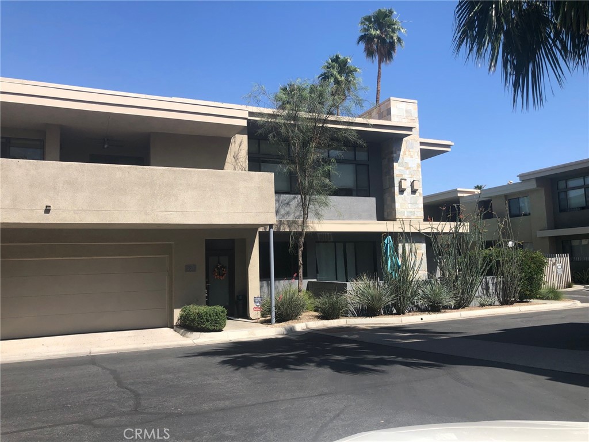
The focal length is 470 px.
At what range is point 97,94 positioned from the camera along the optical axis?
14.4 meters

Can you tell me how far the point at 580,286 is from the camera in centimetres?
2709

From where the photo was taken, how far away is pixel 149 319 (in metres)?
15.0

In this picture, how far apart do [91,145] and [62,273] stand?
5015 millimetres

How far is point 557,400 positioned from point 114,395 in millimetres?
6334

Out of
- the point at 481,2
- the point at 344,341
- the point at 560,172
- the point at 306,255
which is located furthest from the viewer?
the point at 560,172

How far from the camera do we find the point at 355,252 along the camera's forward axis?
841 inches

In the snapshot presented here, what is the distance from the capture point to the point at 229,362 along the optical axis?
948cm

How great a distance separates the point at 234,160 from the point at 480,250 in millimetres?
9860

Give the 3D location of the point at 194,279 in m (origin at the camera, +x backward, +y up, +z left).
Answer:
(-15.22, -1.88, 3.21)

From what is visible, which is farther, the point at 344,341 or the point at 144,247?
the point at 144,247

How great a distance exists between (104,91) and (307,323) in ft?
31.5

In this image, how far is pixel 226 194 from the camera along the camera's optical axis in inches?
559

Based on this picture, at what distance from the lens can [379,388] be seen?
7141 mm

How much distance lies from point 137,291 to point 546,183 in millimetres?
26797

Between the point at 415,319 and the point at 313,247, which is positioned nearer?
the point at 415,319

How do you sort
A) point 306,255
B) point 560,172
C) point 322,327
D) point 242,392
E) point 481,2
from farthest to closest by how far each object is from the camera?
point 560,172 → point 306,255 → point 322,327 → point 481,2 → point 242,392

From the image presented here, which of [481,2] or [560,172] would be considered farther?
[560,172]

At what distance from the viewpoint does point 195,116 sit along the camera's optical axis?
15.4 m

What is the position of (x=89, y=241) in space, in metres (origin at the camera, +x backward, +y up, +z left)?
(-14.21, -0.61, 6.16)

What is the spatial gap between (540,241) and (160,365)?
28.1 m

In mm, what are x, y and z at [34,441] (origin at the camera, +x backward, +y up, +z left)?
(-5355, -2492, 2949)

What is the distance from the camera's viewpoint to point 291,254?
64.7 ft
